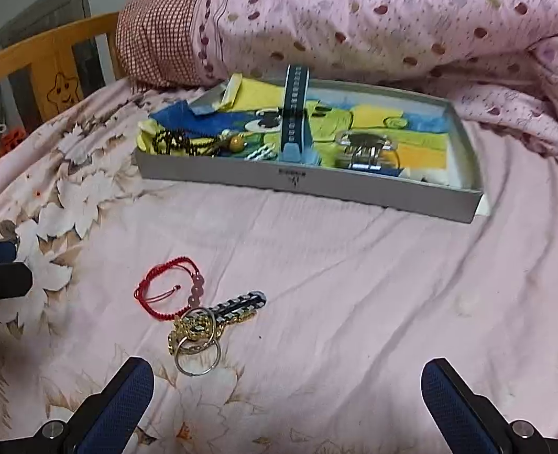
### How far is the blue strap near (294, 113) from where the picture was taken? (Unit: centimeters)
26 centimeters

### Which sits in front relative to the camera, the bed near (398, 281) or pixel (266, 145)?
the bed near (398, 281)

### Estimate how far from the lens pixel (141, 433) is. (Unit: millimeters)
132 millimeters

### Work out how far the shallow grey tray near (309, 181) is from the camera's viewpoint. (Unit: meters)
0.27 meters

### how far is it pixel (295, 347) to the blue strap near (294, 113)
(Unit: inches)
7 inches

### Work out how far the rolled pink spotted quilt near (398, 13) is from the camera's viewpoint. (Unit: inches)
13 inches

